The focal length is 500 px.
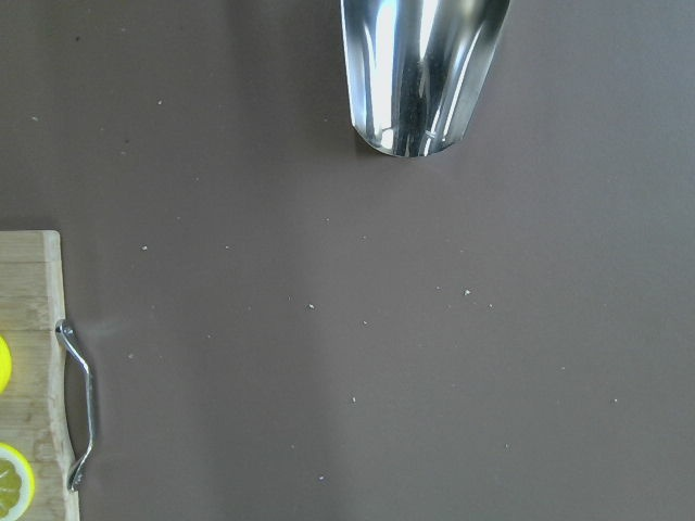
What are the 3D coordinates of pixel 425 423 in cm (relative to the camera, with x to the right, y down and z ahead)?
(5.1, 11.1, 33.7)

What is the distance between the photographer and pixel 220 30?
12.69 inches

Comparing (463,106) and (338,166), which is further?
(338,166)

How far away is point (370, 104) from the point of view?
30.1cm

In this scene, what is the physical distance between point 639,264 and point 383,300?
0.540 feet

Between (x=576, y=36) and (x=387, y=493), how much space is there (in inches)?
12.65

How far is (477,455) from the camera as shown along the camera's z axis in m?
0.337

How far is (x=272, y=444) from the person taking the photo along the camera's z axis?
343 millimetres

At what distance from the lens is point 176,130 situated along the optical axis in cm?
32.9

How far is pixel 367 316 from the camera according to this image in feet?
1.092

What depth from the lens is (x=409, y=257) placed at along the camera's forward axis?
328mm

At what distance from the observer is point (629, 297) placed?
0.323 metres

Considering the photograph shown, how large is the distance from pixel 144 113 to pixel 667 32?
0.334 m

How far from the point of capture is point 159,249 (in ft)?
1.102

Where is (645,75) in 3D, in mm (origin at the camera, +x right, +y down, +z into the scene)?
(185, -114, 311)

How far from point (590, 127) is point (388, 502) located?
280mm

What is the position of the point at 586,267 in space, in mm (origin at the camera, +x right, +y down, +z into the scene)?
(153, 6, 323)

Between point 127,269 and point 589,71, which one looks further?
point 127,269

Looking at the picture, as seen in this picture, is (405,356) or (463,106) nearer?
(463,106)

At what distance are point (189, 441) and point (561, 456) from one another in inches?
9.92
